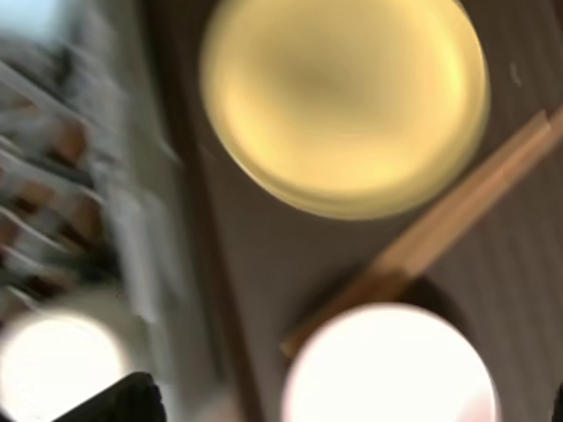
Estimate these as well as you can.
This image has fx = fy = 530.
Question: Lateral offset direction of the grey dish rack at (8,194) relative to the TCP: left or right?
Answer: left

Question: How far from the tips of my gripper is the yellow plate at (345,75)?
Answer: around 299 mm

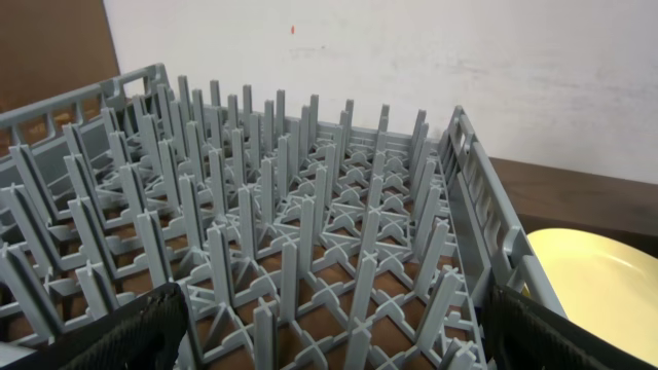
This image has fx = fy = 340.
Question: Lateral offset direction of the grey dish rack at (414,195) relative to the TCP: left or right?
Answer: right

Question: How far from the tips of my gripper is the yellow plate at (601,273)?
Answer: around 388 mm

